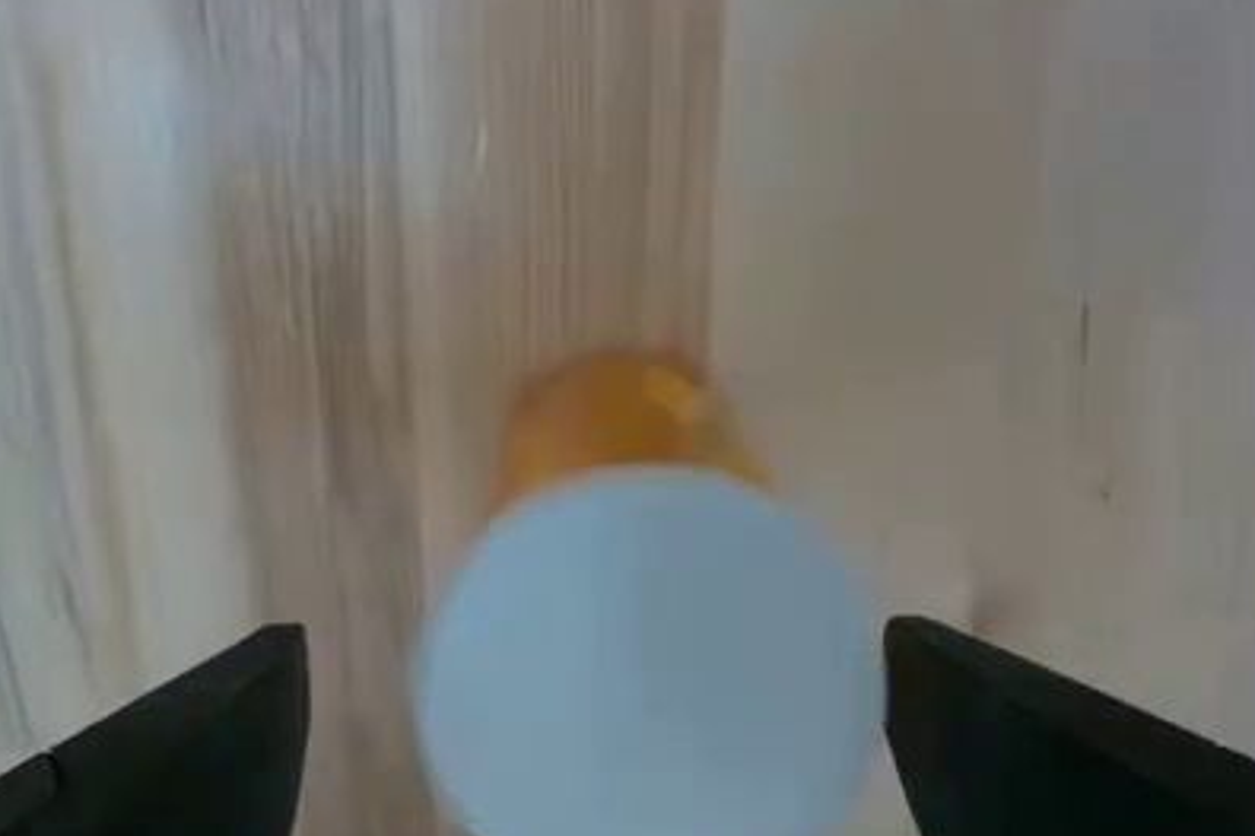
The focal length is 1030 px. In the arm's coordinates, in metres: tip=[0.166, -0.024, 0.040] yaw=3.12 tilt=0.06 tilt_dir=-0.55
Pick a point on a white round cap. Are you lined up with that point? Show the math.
White round cap: at (649, 697)
Where the gripper would land: (594, 669)
Offset right in the image ≈ 0.004 m
Offset up in the image ≈ 0.005 m (measured parallel to the ground, though from here the point appears below the landing spot)
Image right, in the arm's axes = (cos(yaw), sin(yaw)) = (cos(3.12), sin(3.12)) = (-1.000, 0.022)
Image up, in the arm's axes = (-sin(yaw), cos(yaw)) = (-0.022, -1.000)
Move = offset right · image right + offset up · image up = 0.004 · (-1.000, 0.022) + 0.005 · (-0.022, -1.000) = (-0.004, -0.005) m
Goal = tip + move = (0.166, -0.024) + (-0.004, -0.005) = (0.162, -0.029) m
Length of the move = √((-0.004)² + (-0.005)²) = 0.006 m
Lined up (within 0.02 m)? 0.006 < 0.02, so yes
